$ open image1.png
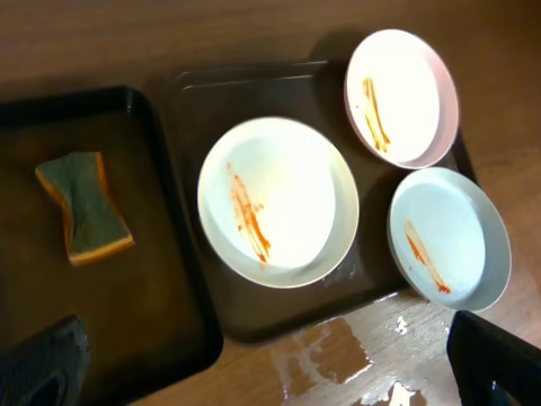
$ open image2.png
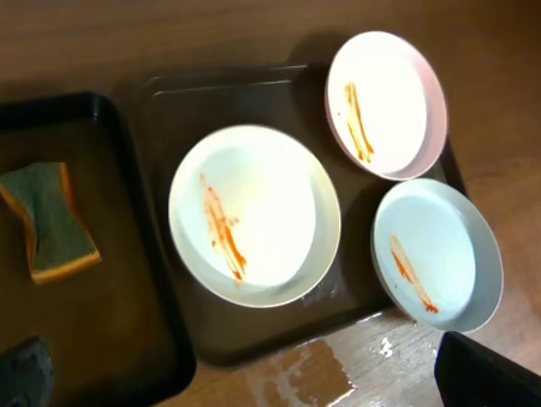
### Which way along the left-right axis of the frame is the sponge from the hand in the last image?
left

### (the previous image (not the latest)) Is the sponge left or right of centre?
left

